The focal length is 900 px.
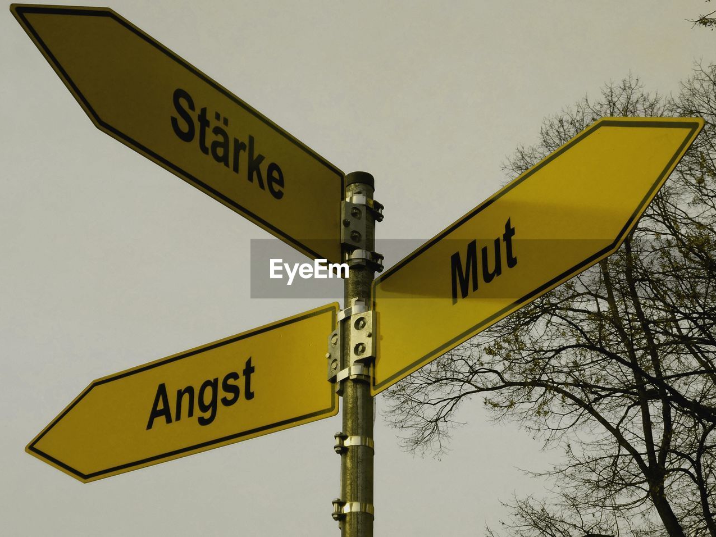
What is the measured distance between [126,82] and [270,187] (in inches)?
20.5

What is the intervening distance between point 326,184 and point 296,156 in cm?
13

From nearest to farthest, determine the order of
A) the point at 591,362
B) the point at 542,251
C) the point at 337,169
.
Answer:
the point at 542,251 < the point at 337,169 < the point at 591,362

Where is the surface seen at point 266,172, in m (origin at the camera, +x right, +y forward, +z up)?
(-0.28, 2.77, 0.30)

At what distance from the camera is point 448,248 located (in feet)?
8.45

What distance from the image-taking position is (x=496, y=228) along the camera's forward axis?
97.7 inches

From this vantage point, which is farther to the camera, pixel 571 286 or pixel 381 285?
pixel 571 286

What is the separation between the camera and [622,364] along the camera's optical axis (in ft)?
34.3

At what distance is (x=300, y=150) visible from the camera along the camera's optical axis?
2877 mm

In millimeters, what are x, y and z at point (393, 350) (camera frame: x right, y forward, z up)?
(100, 2502, -230)

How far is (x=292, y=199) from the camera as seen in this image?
9.07 feet

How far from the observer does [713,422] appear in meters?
9.37

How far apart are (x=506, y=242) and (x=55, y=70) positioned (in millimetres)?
1315

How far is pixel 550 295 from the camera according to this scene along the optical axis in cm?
1141

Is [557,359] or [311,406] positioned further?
[557,359]

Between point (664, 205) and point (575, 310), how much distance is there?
5.41 feet

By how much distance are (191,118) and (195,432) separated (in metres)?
0.99

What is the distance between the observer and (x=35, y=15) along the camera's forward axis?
2.46 meters

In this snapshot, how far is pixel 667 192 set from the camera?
36.0 feet

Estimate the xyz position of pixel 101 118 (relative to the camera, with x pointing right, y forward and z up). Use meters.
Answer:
(-0.71, 2.49, 0.42)

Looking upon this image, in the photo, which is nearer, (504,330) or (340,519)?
(340,519)

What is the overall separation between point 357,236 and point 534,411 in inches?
325

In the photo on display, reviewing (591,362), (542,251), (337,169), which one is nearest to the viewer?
(542,251)
